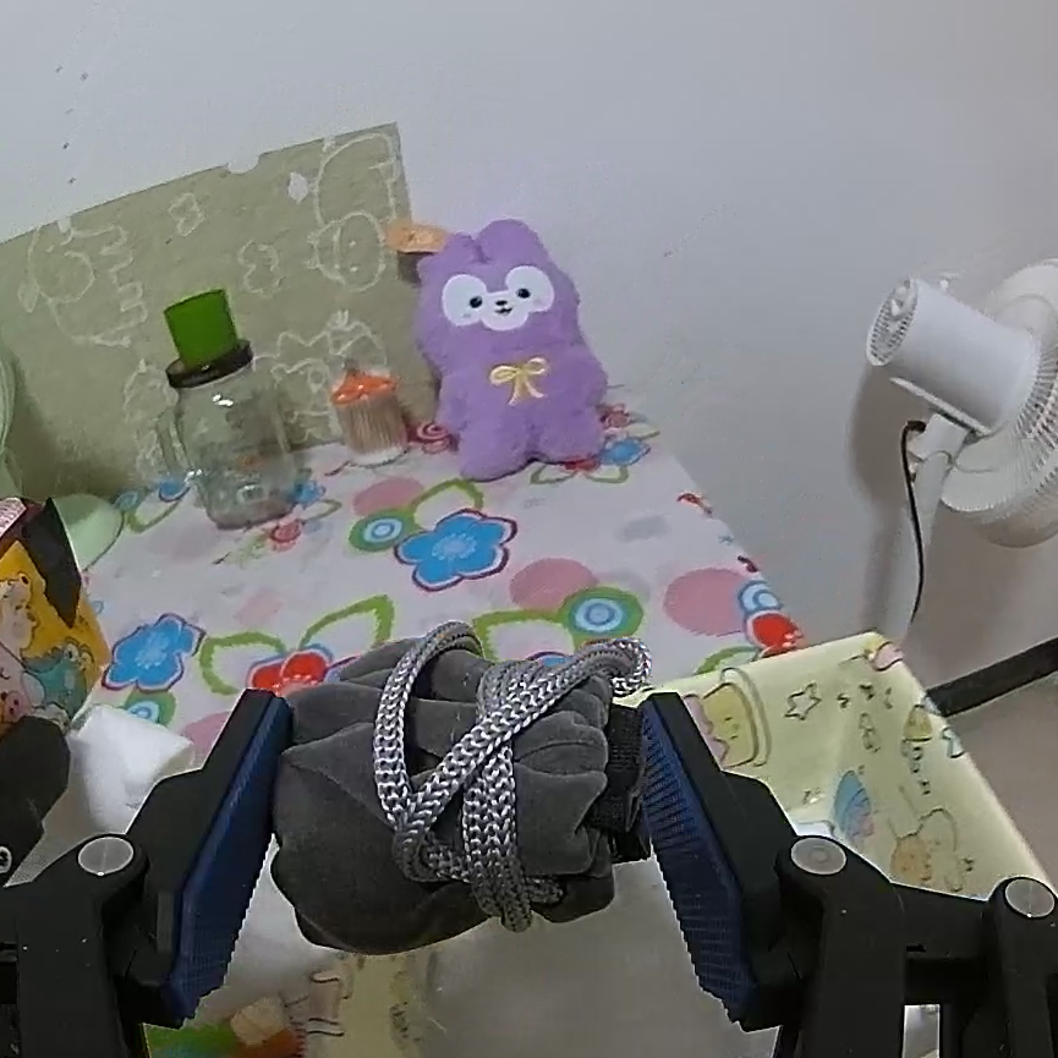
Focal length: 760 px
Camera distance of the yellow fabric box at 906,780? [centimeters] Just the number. 20
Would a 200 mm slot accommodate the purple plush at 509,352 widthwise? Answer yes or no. Yes
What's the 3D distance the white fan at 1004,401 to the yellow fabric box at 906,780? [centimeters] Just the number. 53
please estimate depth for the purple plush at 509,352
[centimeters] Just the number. 57
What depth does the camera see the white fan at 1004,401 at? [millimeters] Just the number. 550
